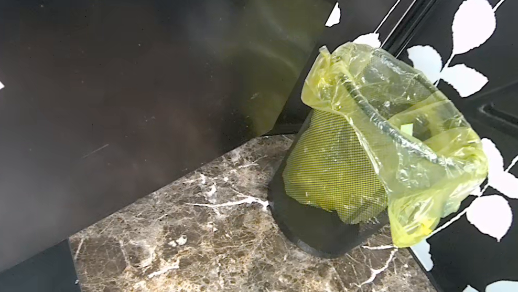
The yellow-green bag is at a depth of 425 mm.
The width across the yellow-green bag works out to 237 mm.
